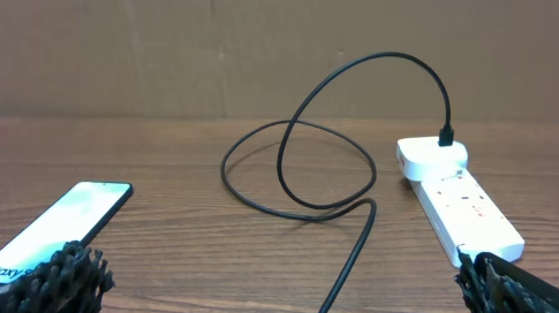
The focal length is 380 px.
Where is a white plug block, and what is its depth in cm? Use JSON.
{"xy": [473, 228], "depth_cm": 33.5}
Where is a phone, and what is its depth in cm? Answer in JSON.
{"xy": [76, 216], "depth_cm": 39.6}
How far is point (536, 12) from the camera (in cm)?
52.2
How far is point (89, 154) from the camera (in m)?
0.542
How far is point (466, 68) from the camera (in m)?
0.568
